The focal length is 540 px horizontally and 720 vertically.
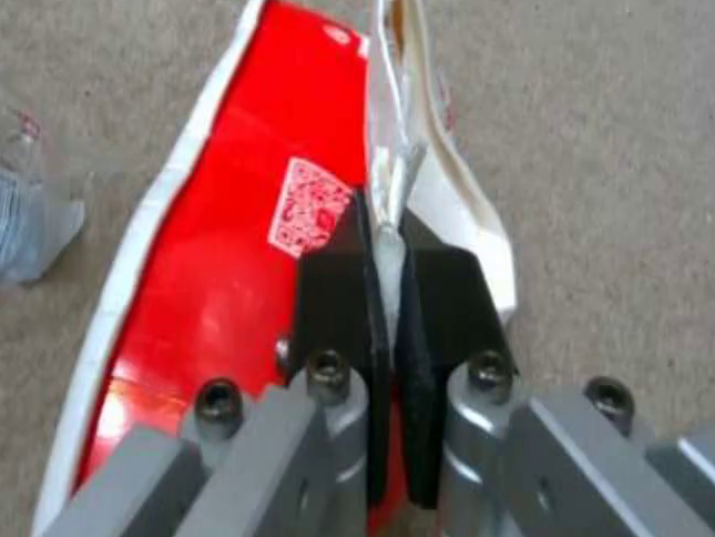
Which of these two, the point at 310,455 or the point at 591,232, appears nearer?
the point at 310,455

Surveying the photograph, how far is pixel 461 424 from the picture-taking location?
9.0 centimetres

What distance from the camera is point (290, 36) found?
0.20m

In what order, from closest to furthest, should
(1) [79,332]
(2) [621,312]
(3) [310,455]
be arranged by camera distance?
(3) [310,455]
(1) [79,332]
(2) [621,312]

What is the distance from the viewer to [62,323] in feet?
0.47

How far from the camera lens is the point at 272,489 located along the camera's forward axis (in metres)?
0.07

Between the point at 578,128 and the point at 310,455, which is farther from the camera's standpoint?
the point at 578,128

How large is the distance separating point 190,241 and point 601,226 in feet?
0.50

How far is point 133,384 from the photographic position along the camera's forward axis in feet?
0.44

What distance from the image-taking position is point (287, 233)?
0.528ft

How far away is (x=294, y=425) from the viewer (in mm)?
79

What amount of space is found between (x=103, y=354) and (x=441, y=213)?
100 mm

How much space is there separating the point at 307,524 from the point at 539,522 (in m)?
0.03

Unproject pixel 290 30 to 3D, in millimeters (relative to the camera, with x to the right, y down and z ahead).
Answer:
(-25, -67, 201)

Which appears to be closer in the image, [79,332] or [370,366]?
[370,366]

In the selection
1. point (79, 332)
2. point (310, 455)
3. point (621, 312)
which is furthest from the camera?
point (621, 312)

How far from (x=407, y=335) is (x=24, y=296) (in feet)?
0.35

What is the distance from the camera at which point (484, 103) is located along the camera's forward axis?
0.744 ft

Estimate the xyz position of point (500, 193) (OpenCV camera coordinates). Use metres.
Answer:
(0.053, -0.021, 0.204)

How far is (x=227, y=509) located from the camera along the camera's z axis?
0.07 meters

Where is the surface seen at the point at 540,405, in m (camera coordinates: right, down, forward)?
(0.027, 0.015, 0.081)

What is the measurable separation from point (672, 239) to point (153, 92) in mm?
202
